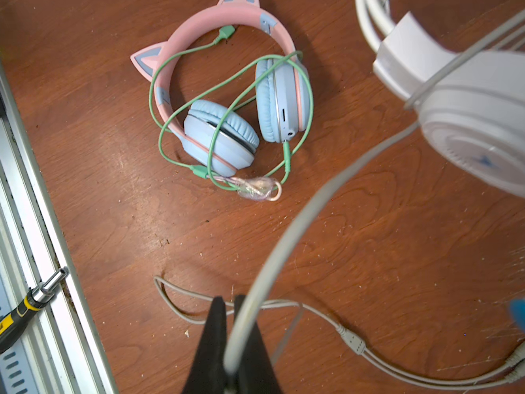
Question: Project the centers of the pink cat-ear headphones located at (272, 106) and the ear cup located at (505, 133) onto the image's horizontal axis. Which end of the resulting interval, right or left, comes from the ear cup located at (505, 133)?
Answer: right

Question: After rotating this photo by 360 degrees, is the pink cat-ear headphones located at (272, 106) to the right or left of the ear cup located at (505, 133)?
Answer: left

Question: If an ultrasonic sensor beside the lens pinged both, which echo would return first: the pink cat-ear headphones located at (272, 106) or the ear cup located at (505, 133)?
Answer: the ear cup

